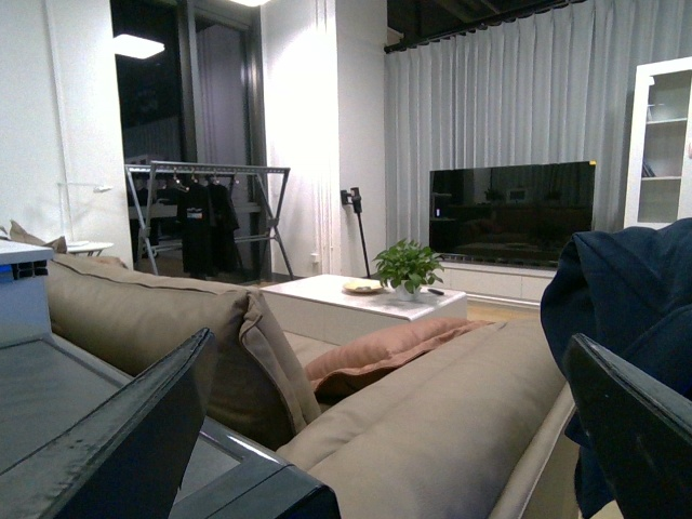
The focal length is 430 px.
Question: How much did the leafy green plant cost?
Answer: I can't tell the plant's price from a photo.

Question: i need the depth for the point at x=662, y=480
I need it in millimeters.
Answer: 72 millimetres

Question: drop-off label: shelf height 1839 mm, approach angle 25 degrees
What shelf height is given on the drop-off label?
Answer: 1839 mm

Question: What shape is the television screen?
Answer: A wide rectangle.

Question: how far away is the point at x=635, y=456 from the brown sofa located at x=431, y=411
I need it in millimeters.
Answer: 521 millimetres

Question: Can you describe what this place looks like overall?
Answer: It is a living area with a tan couch, cushions and a white coffee table facing a large television. Pale curtains hang behind the screen, and dark clothes hang on a rack near a tall window. Dark gripper fingers show at the bottom of the view.

